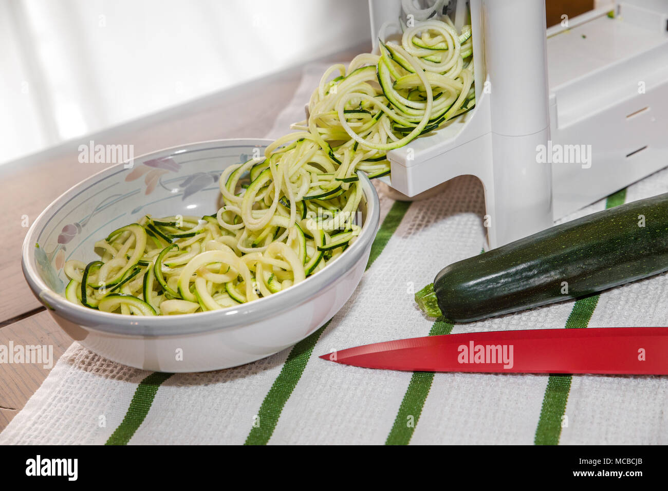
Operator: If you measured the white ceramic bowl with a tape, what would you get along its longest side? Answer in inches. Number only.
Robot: 7.9
